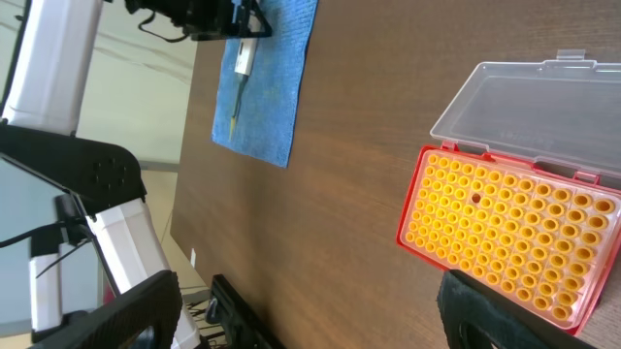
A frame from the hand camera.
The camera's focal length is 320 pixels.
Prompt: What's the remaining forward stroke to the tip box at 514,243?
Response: 8.4 cm

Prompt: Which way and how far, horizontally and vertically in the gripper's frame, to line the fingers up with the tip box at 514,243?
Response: Right by 12.7 cm, then down by 5.7 cm

